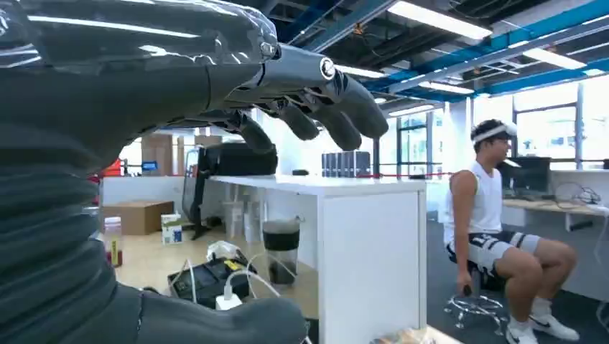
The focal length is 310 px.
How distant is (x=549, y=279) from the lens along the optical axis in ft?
5.42

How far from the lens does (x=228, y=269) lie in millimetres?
630

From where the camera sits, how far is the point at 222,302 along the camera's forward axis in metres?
0.41

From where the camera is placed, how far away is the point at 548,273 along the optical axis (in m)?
1.65
